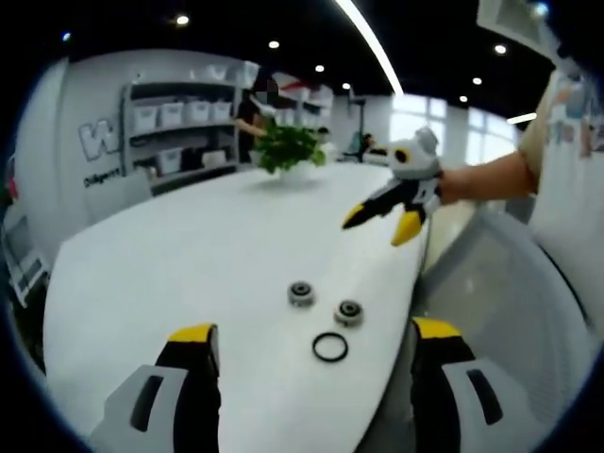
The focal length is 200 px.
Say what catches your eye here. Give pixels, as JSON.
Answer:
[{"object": "ring", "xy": [328, 346]}]

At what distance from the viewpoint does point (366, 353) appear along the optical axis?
0.710 ft

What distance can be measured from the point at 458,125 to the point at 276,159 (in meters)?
4.95

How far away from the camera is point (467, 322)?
0.18 metres

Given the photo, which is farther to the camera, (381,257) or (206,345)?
(381,257)

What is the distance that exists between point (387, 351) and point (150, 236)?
2.157ft

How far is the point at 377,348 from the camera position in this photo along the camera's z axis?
0.22 m

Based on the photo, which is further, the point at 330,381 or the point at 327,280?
the point at 327,280

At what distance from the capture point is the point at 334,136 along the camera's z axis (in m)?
4.76

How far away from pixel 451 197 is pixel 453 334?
279mm

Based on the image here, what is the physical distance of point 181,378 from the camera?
1.96 inches

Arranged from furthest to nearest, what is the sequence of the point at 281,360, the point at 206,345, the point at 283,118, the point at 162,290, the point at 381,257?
the point at 283,118
the point at 381,257
the point at 162,290
the point at 281,360
the point at 206,345

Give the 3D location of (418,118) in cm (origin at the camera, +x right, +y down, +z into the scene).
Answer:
(264.5, -275.5, 377.9)

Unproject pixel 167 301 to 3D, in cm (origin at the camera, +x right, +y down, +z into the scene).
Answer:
(-24.7, 12.1, 27.0)

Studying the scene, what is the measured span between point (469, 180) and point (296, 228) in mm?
421

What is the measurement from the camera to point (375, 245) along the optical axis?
45.6 centimetres

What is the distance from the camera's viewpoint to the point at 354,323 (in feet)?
0.86

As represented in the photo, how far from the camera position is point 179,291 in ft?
0.98
